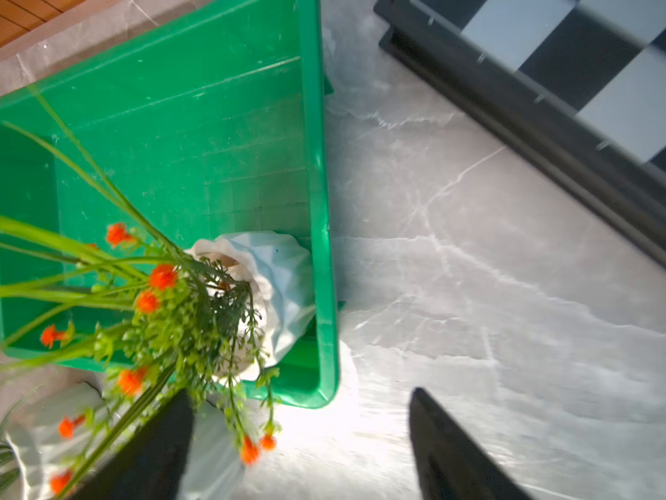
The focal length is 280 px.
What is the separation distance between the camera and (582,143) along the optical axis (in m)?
0.155

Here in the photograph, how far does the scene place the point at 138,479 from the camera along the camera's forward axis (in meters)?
0.060

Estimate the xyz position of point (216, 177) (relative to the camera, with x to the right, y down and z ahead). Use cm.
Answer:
(-10.9, -6.3, 24.7)

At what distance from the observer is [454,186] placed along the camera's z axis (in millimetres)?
205

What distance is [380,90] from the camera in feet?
0.695

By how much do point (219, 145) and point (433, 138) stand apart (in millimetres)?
178

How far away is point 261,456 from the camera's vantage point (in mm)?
256

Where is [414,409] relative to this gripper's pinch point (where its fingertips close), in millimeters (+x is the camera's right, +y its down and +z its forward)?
(37, 0, 1)

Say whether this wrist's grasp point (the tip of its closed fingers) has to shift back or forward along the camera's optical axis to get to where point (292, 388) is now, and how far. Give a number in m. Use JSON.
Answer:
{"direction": "forward", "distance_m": 0.079}

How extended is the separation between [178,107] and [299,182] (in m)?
0.145

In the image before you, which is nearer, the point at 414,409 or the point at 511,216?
the point at 414,409

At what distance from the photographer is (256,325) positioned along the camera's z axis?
0.151m

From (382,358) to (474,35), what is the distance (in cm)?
20.2

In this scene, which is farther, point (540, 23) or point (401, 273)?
point (401, 273)

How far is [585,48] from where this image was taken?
152 mm

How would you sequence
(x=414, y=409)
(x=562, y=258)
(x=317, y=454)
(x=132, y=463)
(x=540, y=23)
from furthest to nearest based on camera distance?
1. (x=317, y=454)
2. (x=562, y=258)
3. (x=540, y=23)
4. (x=414, y=409)
5. (x=132, y=463)

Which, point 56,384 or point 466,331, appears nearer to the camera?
point 466,331

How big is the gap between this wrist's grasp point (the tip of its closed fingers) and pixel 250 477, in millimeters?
235

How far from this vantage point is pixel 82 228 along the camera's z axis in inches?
11.71

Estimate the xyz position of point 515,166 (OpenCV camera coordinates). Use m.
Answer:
(0.116, -0.051, 0.195)

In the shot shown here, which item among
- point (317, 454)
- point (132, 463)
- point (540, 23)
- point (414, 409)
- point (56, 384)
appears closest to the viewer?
point (132, 463)

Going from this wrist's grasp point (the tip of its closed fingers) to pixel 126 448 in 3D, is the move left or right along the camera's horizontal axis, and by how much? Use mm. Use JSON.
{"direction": "left", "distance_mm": 39}

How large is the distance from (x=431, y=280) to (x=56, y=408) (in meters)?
0.399

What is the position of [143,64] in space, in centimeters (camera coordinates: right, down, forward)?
(-15.1, -13.7, 20.3)

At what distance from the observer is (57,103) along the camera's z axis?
0.766 feet

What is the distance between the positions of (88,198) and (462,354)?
1.315ft

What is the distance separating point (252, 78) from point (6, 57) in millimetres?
397
